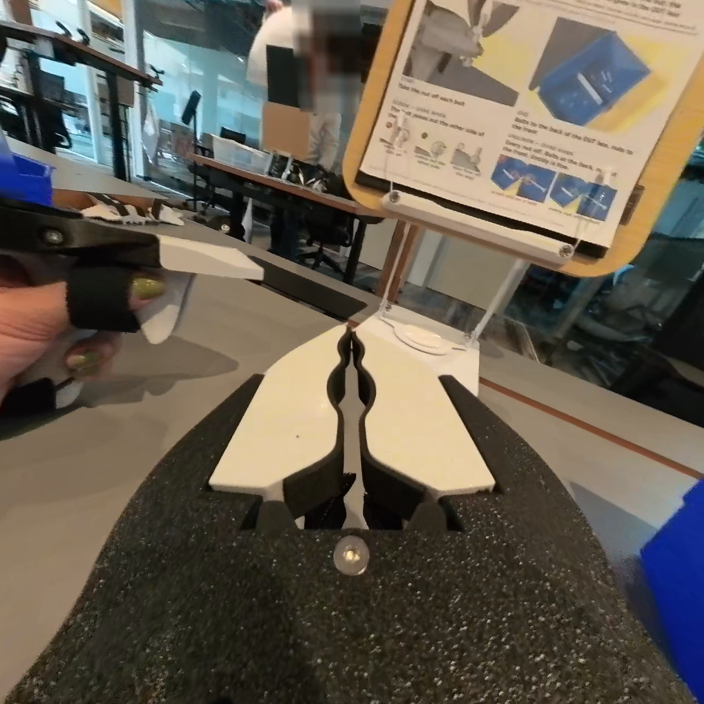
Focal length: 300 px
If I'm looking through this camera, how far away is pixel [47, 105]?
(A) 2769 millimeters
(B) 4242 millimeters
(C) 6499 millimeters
(A) 2769 millimeters
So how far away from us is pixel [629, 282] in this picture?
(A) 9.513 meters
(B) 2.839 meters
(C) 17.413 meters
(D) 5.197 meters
(B) 2.839 meters
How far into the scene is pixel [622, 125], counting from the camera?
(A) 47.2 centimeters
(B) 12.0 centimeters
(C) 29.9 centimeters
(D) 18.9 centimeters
(C) 29.9 centimeters
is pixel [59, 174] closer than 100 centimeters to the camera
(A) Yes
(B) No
(A) Yes
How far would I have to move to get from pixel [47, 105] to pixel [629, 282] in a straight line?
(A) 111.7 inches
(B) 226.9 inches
(B) 226.9 inches
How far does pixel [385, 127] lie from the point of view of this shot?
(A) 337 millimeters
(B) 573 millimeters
(A) 337 millimeters
